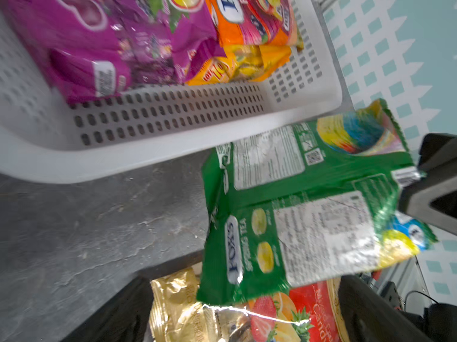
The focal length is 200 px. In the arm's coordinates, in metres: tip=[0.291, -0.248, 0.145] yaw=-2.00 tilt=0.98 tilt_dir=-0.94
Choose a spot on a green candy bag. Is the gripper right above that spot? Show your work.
Green candy bag: at (302, 184)
Going straight down, the gripper lands at: (162, 270)
Error right in the picture ≈ 0.060 m
Error up in the picture ≈ 0.061 m
Picture right, in the arm's axes = (cos(yaw), sin(yaw)) = (cos(-2.00), sin(-2.00)) = (-0.416, -0.909)
Picture up, in the arm's axes = (-sin(yaw), cos(yaw)) = (0.909, -0.416)
Move = error right * picture right + error up * picture up = 0.060 * (-0.416, -0.909) + 0.061 * (0.909, -0.416) = (0.030, -0.080) m
New position = tip + move = (0.291, -0.248) + (0.030, -0.080) = (0.321, -0.328) m
Length of the move = sqrt(0.030^2 + (-0.080)^2) = 0.085 m
Lined up (within 0.02 m)? 0.085 >= 0.02, so no
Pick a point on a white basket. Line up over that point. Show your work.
White basket: at (11, 103)
Going straight down, the gripper lands at: (162, 270)
Error right in the picture ≈ -0.109 m
Error up in the picture ≈ 0.083 m
Picture right, in the arm's axes = (cos(yaw), sin(yaw)) = (cos(-2.00), sin(-2.00)) = (-0.416, -0.909)
Picture up, in the arm's axes = (-sin(yaw), cos(yaw)) = (0.909, -0.416)
Move = error right * picture right + error up * picture up = -0.109 * (-0.416, -0.909) + 0.083 * (0.909, -0.416) = (0.121, 0.065) m
New position = tip + move = (0.291, -0.248) + (0.121, 0.065) = (0.412, -0.183) m
Length of the move = sqrt(0.121^2 + 0.065^2) = 0.137 m
Lined up before moving (within 0.02 m)? 0.137 >= 0.02, so no
